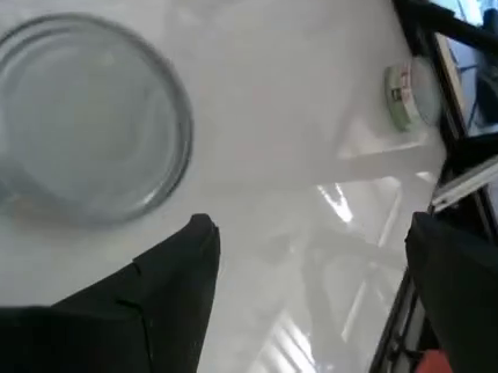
claw tip to the can at (408,95) distance (inches)	14.6
